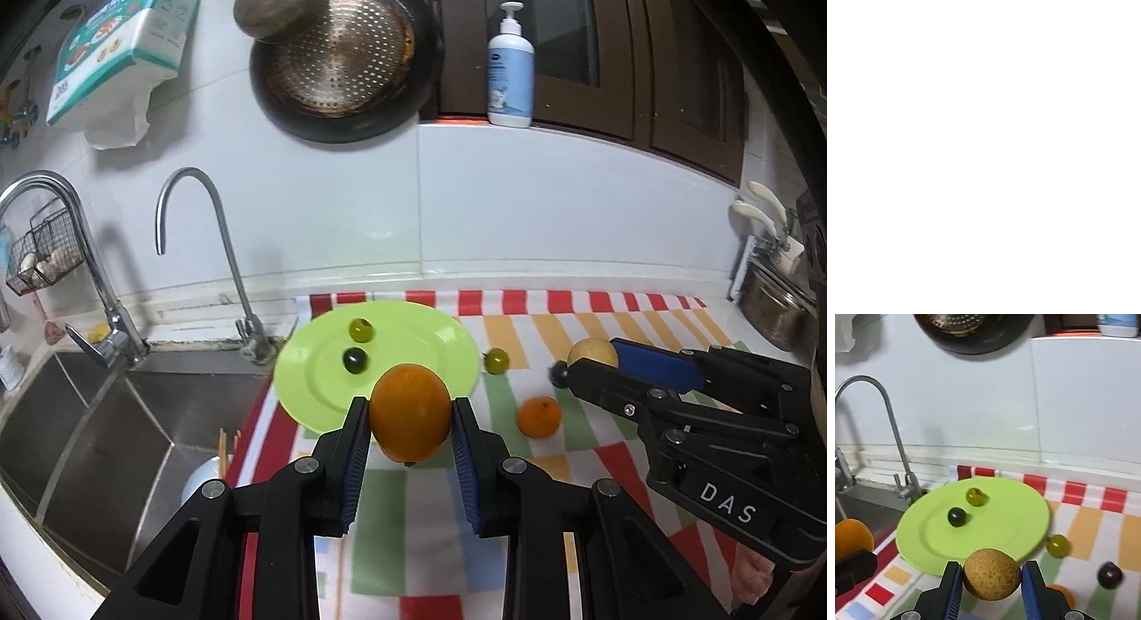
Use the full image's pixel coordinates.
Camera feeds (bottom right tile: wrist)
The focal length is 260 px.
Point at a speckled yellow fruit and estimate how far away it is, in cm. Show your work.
Pixel: (992, 573)
Edge pixels: (991, 548), (991, 601)
Size in the image = 601 − 548 = 53 px
True size ≈ 2.5 cm
Distance from the camera = focal length × true size / size in the image = 260 × 2.5 / 53 = 12.3 cm
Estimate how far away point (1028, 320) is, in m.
0.296
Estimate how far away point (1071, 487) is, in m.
0.401
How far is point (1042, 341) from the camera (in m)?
0.316
